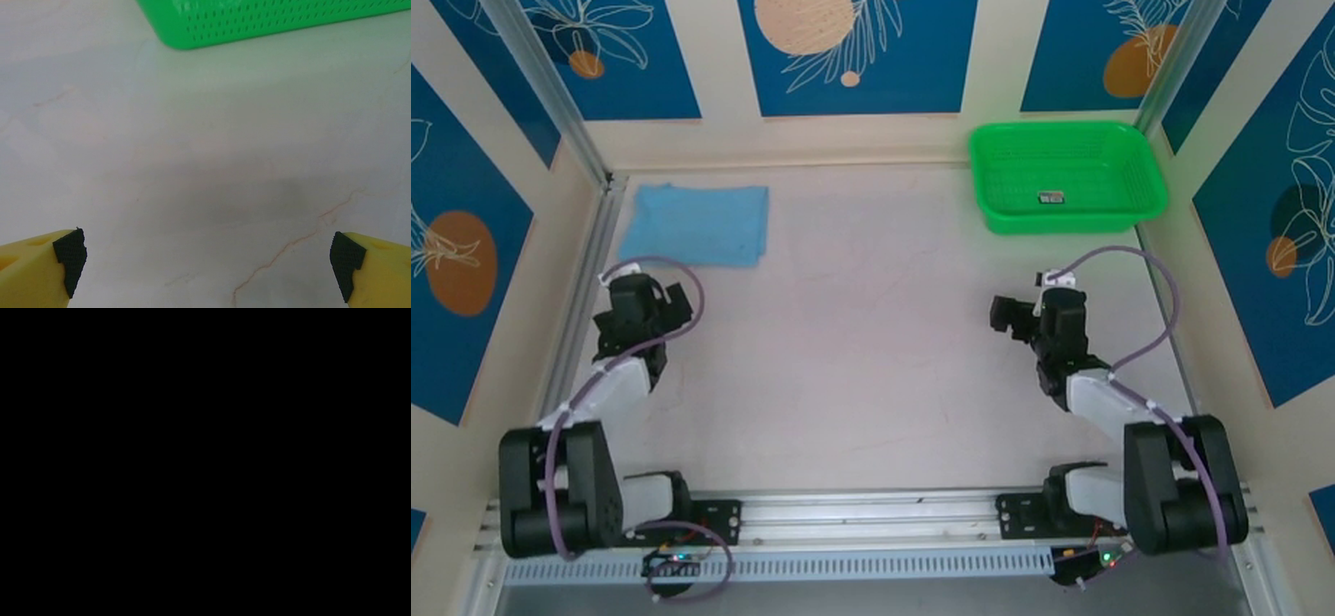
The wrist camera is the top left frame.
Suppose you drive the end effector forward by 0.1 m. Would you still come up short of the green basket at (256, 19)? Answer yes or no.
Yes

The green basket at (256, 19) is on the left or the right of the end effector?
Right

